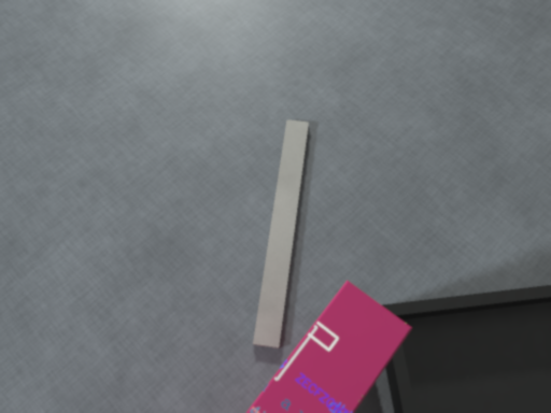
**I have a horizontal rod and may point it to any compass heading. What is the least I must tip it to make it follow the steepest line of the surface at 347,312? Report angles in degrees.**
0

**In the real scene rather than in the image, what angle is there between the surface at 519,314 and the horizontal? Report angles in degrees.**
0

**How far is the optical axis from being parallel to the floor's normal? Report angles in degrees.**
24

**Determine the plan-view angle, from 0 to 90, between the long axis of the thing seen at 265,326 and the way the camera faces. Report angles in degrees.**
8

